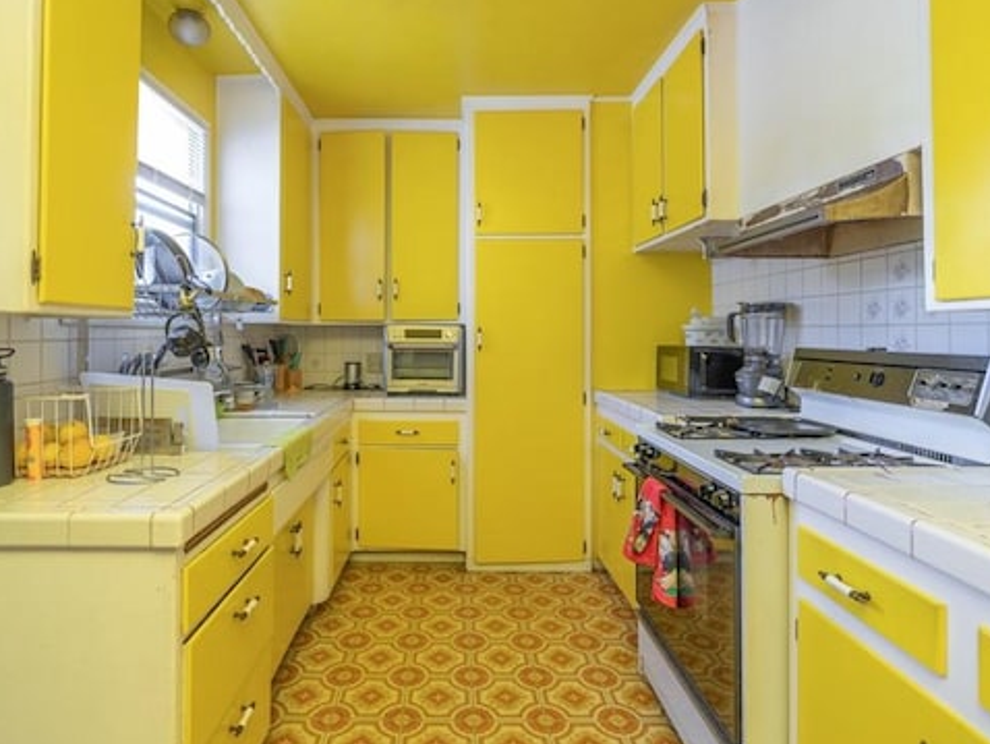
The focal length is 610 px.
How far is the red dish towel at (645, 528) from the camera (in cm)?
178.8
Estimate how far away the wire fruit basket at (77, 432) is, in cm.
150.1
